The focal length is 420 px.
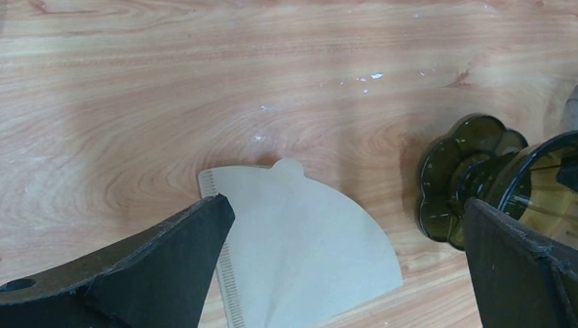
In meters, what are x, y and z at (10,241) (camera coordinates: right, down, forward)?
(-0.128, 0.036, 0.214)

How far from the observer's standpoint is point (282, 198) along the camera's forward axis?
0.242 m

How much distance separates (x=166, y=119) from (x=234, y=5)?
74 millimetres

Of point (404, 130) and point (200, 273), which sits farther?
point (404, 130)

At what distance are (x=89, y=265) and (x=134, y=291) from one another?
11 mm

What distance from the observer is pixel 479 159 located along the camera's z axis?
0.821ft

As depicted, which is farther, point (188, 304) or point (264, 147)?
point (264, 147)

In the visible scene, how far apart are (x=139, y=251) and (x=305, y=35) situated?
19.0 cm

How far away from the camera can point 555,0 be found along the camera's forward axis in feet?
1.088

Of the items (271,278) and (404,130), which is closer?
(271,278)

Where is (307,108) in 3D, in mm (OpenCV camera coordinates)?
(12, -34, 260)

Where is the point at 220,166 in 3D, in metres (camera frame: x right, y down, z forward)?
(-0.037, 0.001, 0.245)

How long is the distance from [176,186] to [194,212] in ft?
0.373

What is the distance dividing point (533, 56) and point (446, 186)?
0.162 meters

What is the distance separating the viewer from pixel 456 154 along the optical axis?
260 millimetres

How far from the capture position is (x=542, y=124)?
13.28 inches

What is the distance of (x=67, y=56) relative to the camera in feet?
0.704

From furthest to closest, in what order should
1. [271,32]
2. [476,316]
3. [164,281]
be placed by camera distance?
[476,316]
[271,32]
[164,281]

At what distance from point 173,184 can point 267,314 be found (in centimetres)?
9.7

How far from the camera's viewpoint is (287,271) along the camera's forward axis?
0.259 m

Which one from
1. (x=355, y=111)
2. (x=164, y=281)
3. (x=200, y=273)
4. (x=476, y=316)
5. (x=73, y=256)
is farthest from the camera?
(x=476, y=316)

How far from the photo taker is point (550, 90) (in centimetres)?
33.8

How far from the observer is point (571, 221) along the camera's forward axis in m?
0.242
